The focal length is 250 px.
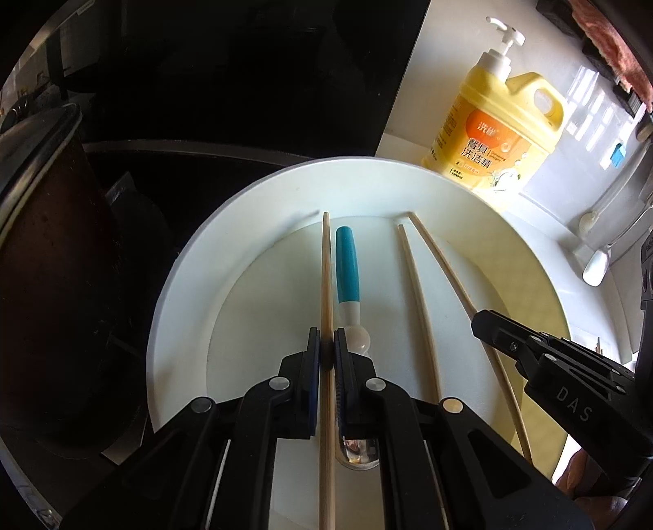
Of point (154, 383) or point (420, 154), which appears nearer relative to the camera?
point (154, 383)

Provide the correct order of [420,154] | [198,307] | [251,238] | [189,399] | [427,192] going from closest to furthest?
[189,399]
[198,307]
[251,238]
[427,192]
[420,154]

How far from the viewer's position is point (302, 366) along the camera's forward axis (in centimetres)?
8.6

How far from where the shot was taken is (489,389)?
15.4cm

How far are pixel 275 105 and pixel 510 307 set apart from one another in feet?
1.034

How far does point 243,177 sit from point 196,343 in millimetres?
193

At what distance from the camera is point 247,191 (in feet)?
0.435

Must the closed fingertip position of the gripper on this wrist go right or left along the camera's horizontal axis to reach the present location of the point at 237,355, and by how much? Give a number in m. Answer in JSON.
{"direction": "left", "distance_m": 0.054}

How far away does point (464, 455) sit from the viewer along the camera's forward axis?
1.64 inches

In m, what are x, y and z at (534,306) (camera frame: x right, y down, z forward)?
(0.189, 0.031, 0.169)

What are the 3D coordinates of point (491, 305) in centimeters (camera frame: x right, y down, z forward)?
(15.3, 3.1, 19.6)

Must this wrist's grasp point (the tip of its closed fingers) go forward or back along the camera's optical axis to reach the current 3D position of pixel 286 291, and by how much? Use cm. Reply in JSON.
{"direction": "forward", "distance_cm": 3.7}

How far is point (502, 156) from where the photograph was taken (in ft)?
0.662

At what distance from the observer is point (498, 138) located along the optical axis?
18.7 centimetres

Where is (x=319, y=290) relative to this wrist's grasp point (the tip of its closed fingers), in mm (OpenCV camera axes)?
(-5, -23, 42)

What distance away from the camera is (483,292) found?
20.1 centimetres

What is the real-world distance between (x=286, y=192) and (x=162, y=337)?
11.5 centimetres

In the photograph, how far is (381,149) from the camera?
313 millimetres

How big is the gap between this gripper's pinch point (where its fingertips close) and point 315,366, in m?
0.043

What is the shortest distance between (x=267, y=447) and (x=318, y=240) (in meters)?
0.160

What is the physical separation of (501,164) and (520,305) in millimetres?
156

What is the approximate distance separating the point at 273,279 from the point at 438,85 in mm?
304

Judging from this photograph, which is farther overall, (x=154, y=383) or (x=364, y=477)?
(x=364, y=477)

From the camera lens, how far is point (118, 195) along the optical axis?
6.02 inches

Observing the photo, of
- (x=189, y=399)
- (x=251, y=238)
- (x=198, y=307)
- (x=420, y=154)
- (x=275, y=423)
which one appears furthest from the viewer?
(x=420, y=154)

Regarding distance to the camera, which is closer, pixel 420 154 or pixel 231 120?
pixel 231 120

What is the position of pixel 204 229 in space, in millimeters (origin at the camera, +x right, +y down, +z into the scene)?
(-62, -22, 115)
